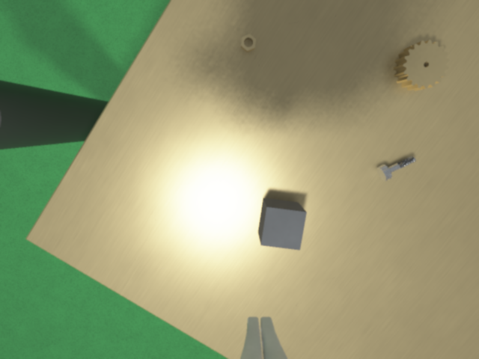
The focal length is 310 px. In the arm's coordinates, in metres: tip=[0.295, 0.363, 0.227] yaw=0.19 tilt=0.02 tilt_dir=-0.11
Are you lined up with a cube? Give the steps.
Cube: at (281, 224)
Where the gripper would land: (242, 200)
Gap right in the picture ≈ 0.043 m
Gap up in the picture ≈ -0.016 m
Picture right, in the arm's axes = (cos(yaw), sin(yaw)) = (cos(0.19), sin(0.19)) = (0.982, 0.189)
Picture up, in the arm's axes = (-sin(yaw), cos(yaw)) = (-0.189, 0.982)
Move = gap right × picture right + gap up × picture up = 0.043 × (0.982, 0.189) + (-0.016) × (-0.189, 0.982) = (0.045, -0.008) m
Target = tip + move = (0.295, 0.363) + (0.045, -0.008) = (0.340, 0.355) m
Distance to move = √(0.045² + (-0.008)²) = 0.046 m
Lined up (within 0.02 m)? 0.046 ≥ 0.02, so no
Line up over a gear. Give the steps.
Gear: at (421, 66)
Where the gripper would land: (242, 200)
Gap right in the picture ≈ 0.199 m
Gap up in the picture ≈ 0.159 m
Picture right, in the arm's axes = (cos(yaw), sin(yaw)) = (cos(0.19), sin(0.19)) = (0.982, 0.189)
Picture up, in the arm's axes = (-sin(yaw), cos(yaw)) = (-0.189, 0.982)
Move = gap right × picture right + gap up × picture up = 0.199 × (0.982, 0.189) + 0.159 × (-0.189, 0.982) = (0.165, 0.194) m
Target = tip + move = (0.295, 0.363) + (0.165, 0.194) = (0.460, 0.557) m
Distance to move = √(0.165² + 0.194²) = 0.255 m
Lined up before the move (within 0.02 m)? 0.255 ≥ 0.02, so no
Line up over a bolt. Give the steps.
Bolt: at (387, 170)
Where the gripper would land: (242, 200)
Gap right in the picture ≈ 0.172 m
Gap up in the picture ≈ 0.040 m
Picture right, in the arm's axes = (cos(yaw), sin(yaw)) = (cos(0.19), sin(0.19)) = (0.982, 0.189)
Picture up, in the arm's axes = (-sin(yaw), cos(yaw)) = (-0.189, 0.982)
Move = gap right × picture right + gap up × picture up = 0.172 × (0.982, 0.189) + 0.040 × (-0.189, 0.982) = (0.161, 0.072) m
Target = tip + move = (0.295, 0.363) + (0.161, 0.072) = (0.456, 0.435) m
Distance to move = √(0.161² + 0.072²) = 0.176 m
Lined up before the move (within 0.02 m)? 0.176 ≥ 0.02, so no
